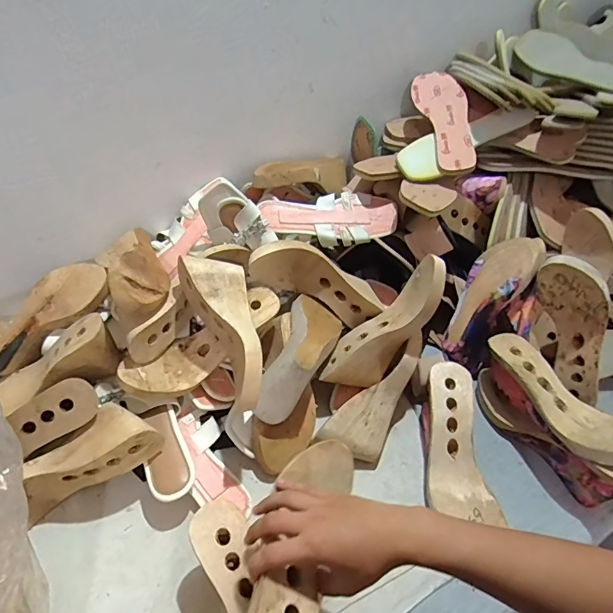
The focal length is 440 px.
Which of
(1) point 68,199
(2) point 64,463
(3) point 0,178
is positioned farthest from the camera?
(1) point 68,199

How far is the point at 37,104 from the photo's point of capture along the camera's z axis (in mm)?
571

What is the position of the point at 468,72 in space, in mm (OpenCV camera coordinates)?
(278, -401, 760)

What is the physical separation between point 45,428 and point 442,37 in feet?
2.836

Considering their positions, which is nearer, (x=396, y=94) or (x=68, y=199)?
(x=68, y=199)

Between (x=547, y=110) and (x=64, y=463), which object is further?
(x=547, y=110)

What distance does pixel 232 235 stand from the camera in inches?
26.70

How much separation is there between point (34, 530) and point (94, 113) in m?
0.539

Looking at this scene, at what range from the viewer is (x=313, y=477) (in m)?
0.461

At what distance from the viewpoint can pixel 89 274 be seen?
2.131 ft

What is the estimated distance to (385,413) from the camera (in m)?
0.613

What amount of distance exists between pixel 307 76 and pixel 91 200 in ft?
1.288

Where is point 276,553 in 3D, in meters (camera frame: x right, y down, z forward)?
(-0.025, 0.209, 0.375)

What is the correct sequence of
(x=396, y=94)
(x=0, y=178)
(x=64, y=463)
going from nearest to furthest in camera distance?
(x=64, y=463) → (x=0, y=178) → (x=396, y=94)

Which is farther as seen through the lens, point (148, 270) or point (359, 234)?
point (359, 234)

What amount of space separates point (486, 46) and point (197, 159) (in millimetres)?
603

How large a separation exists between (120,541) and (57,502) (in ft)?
0.328

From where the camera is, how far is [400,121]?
0.843 meters

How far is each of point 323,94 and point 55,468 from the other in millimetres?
671

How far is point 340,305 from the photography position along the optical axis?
67.7 centimetres

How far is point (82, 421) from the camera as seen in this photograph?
541 millimetres

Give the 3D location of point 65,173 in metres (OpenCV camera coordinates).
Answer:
(-0.347, -0.191, 0.638)

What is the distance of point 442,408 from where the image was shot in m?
0.597
